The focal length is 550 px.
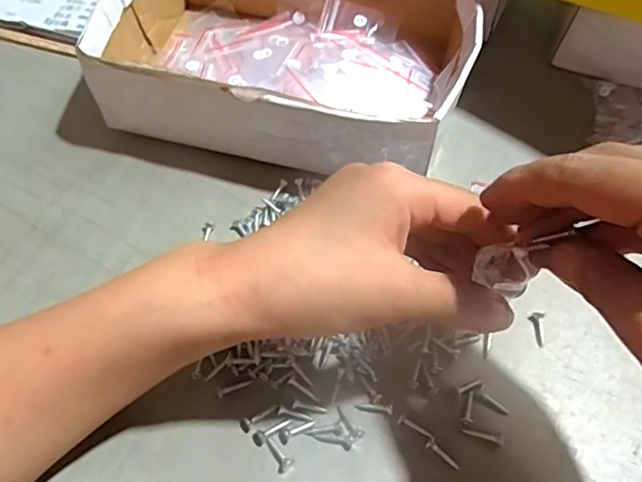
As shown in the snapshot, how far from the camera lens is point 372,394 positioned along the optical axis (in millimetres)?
292

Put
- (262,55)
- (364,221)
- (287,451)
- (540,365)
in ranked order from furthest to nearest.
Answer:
(262,55)
(540,365)
(287,451)
(364,221)

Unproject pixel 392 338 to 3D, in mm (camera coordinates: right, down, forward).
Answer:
(39, 53, 306)

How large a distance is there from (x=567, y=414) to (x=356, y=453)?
0.375 feet

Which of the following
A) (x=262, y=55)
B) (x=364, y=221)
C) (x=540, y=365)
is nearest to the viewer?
(x=364, y=221)

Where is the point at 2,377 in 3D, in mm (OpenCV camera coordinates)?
(-129, 55, 220)

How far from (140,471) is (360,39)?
1.049 ft

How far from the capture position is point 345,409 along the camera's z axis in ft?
0.95

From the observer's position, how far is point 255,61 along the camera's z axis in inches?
15.91

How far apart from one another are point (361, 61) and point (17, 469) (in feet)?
1.05

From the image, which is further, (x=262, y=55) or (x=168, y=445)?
(x=262, y=55)

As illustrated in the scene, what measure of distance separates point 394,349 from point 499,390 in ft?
0.19

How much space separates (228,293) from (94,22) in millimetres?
233

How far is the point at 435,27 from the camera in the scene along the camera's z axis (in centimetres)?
41.1

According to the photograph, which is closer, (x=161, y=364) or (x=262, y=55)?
(x=161, y=364)

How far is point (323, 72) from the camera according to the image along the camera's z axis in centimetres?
38.3

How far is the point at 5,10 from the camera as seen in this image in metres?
0.44

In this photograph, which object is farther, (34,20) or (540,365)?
(34,20)

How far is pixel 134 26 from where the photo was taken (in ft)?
1.30

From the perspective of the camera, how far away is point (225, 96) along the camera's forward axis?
0.32m

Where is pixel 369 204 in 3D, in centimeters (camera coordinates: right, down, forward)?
(2.0, -1.5, 22.1)

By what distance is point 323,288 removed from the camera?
214mm

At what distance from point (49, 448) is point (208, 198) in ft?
0.58
